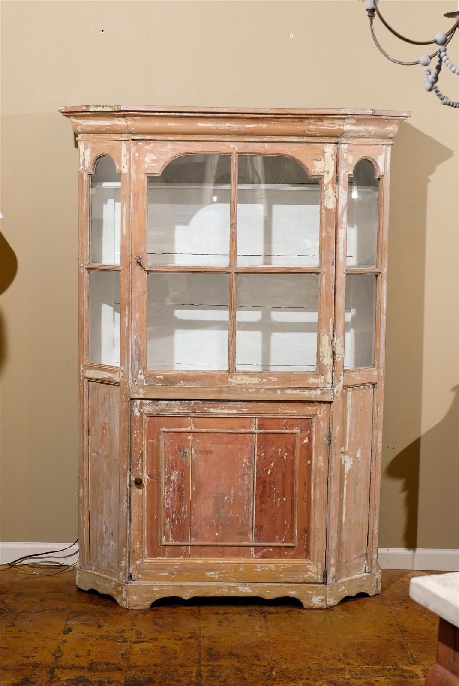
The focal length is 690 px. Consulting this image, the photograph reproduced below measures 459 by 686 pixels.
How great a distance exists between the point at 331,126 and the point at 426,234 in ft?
2.63

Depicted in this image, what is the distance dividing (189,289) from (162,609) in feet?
4.34

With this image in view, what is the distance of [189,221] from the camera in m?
2.86

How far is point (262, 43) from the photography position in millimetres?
3088

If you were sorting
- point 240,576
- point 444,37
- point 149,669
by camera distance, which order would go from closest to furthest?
1. point 444,37
2. point 149,669
3. point 240,576

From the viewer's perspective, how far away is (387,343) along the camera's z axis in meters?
3.24

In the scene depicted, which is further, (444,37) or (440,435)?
(440,435)

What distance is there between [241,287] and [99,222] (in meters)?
0.65

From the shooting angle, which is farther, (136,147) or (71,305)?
(71,305)

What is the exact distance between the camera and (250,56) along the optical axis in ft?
10.1

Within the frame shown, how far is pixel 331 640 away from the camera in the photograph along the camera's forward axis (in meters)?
2.62

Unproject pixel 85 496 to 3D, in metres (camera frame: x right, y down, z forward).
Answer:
(-0.62, 0.66, 2.97)

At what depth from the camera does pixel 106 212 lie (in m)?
2.88

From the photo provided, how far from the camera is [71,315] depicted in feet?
10.5

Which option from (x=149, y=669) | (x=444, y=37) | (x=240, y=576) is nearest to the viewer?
(x=444, y=37)

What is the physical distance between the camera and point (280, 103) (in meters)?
3.11

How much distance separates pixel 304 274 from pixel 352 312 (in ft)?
0.95

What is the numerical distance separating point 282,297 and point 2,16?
70.0 inches

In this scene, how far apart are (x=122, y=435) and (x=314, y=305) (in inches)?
37.3

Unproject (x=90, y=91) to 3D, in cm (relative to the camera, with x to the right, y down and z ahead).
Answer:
(-62, -113, 310)

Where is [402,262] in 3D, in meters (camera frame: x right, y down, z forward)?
(0.80, -0.37, 3.21)

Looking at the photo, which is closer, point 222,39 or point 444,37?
point 444,37

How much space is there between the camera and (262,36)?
3086 millimetres
